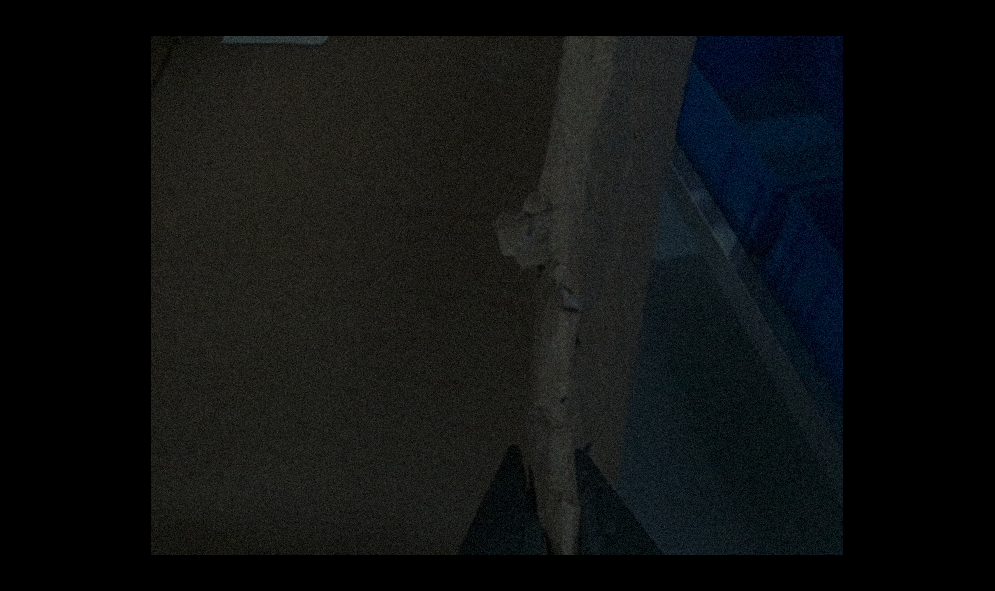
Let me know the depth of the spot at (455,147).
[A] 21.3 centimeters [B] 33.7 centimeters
B
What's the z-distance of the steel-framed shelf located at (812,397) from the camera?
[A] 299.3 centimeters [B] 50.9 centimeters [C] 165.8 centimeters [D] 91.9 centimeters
D
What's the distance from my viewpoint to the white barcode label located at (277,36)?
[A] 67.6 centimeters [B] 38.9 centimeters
B
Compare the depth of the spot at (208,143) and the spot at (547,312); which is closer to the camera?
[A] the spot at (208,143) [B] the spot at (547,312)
B
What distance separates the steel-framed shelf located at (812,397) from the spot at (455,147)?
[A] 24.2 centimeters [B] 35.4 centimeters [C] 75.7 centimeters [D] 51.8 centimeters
C
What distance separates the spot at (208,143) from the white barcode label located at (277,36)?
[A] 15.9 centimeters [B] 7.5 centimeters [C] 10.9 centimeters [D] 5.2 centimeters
B
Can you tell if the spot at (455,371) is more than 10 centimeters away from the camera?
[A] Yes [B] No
A
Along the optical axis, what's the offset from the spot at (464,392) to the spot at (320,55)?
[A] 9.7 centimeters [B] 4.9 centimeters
A
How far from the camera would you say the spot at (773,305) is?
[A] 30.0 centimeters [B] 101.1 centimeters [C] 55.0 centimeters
B
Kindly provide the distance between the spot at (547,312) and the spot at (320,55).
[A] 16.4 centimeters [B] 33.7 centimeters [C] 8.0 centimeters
B
